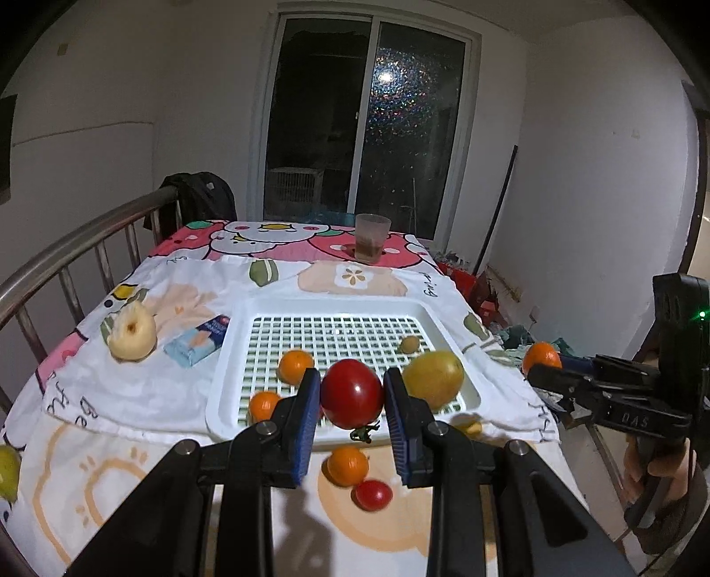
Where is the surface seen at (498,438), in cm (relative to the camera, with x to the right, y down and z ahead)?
(18.6, 16.6, 27.7)

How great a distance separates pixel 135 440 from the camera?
203 mm

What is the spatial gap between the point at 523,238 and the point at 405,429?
82.85 inches

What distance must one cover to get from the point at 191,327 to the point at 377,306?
303 mm

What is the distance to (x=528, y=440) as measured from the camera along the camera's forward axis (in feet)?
0.890

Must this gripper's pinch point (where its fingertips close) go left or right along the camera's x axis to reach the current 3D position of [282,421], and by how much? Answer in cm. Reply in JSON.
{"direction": "left", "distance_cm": 2.3}

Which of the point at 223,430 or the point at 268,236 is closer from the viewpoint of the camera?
the point at 223,430

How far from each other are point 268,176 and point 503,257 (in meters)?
2.014

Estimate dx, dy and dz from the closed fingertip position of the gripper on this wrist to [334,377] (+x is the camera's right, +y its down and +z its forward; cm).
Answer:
(-0.7, -0.4, -1.7)

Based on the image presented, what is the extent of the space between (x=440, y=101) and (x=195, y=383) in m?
2.289

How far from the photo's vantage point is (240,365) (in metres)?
0.321

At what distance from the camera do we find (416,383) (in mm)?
273

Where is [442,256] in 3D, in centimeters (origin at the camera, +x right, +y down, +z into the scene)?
(71.5, -38.1, 201.6)

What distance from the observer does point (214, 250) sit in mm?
644

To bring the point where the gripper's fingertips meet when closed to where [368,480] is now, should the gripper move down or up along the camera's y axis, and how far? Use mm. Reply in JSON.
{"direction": "down", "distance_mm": 124}

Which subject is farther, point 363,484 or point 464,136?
point 464,136

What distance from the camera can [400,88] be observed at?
1.546 m

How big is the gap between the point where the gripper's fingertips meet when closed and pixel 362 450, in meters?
0.173

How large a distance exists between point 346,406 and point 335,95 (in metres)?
2.218

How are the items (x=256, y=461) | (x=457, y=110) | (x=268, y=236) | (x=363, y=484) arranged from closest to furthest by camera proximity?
(x=256, y=461) → (x=363, y=484) → (x=268, y=236) → (x=457, y=110)

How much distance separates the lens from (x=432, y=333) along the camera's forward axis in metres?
0.420

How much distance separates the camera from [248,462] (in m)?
0.063

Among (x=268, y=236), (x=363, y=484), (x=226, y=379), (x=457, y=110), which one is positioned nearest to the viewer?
(x=363, y=484)

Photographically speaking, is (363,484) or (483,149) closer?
(363,484)

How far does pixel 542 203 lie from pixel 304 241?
1.679m

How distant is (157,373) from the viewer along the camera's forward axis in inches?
11.00

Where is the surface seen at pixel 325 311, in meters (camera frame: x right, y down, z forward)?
(-0.040, 0.010, 0.443)
